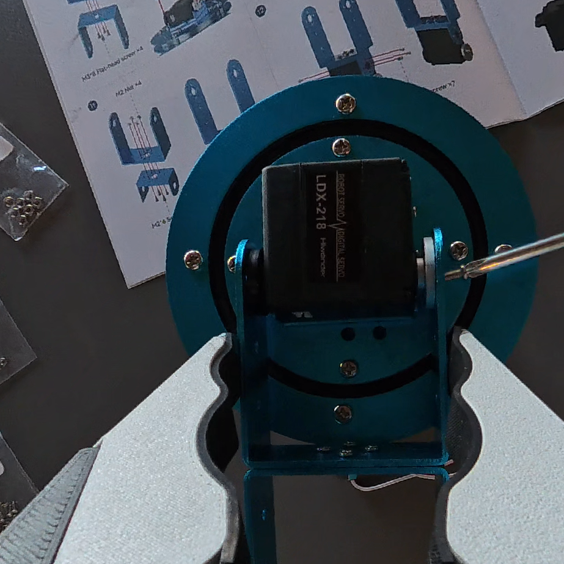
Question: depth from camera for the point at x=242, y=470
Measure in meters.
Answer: The depth is 0.226 meters.

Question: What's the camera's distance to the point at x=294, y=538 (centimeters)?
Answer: The point at x=294, y=538 sits about 21.4 centimeters away.

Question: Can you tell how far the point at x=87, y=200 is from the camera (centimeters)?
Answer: It's roughly 27.7 centimeters from the lens.

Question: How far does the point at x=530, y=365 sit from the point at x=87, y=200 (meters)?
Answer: Just about 0.232 meters.

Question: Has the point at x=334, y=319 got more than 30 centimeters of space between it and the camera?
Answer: No

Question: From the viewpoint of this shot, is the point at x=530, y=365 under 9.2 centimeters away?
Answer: No

